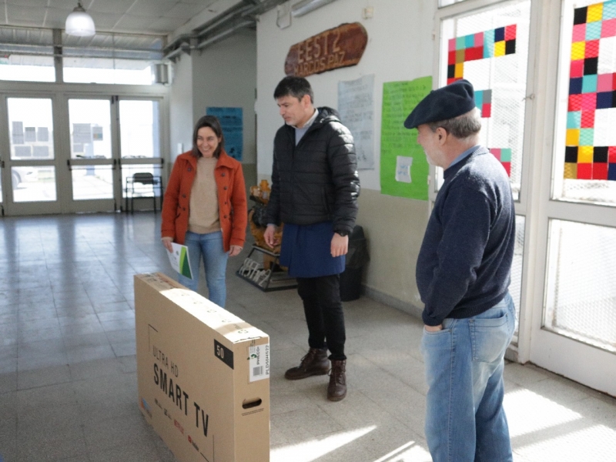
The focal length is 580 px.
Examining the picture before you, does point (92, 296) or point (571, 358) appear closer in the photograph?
point (571, 358)

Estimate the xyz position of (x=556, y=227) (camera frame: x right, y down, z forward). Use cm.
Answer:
(140, -2, 325)

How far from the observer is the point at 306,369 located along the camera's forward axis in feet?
10.3

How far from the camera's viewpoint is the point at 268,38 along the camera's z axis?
652 cm

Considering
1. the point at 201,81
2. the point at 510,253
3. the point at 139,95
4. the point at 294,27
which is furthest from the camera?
the point at 139,95

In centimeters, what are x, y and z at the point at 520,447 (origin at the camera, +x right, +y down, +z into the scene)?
(90, 92, 244)

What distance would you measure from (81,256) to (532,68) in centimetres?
530

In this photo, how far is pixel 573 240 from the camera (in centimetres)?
316

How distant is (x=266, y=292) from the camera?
5.03 meters

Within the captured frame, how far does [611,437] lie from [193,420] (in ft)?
5.95

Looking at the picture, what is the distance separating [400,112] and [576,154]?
1550 mm

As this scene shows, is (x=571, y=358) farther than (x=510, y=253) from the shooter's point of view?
Yes

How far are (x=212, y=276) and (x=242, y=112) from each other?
6.36 metres

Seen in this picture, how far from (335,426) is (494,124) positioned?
2.08 meters

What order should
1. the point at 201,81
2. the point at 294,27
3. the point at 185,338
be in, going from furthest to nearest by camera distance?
the point at 201,81 → the point at 294,27 → the point at 185,338

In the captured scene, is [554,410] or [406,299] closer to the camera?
[554,410]

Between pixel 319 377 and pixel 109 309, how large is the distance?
2.14 m

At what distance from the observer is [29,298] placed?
4.87 m

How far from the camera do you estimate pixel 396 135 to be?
14.5 ft

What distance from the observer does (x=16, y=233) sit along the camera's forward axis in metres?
8.27

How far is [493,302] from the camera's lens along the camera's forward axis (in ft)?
5.50

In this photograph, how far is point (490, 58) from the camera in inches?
139

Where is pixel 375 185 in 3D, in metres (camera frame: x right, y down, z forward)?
(0.56, -0.37, 4.77)
